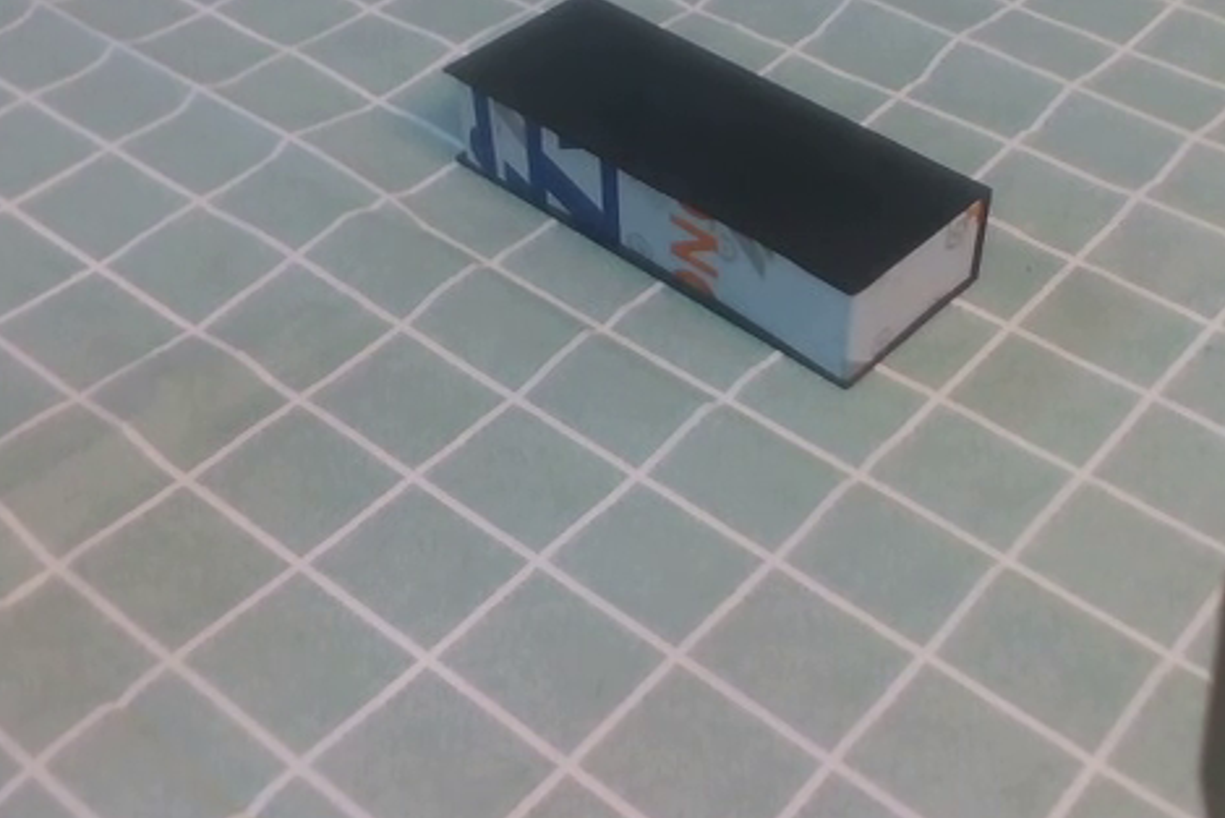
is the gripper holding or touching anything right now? No, it doesn't appear to be holding or touching anything.
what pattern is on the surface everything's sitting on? pale grid lines on grey-green
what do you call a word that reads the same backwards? a palindrome
Check the length of the case at column 722, row 165. Use inches. Just the number. 7.4
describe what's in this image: A long box with a black top and white sides with blue and orange printing lies on a grey-green checked cloth, with a dark edge of something at the far right.
Judging by the image, how wide do you think the case at column 722, row 165 is in inches? Just the number. 3.1
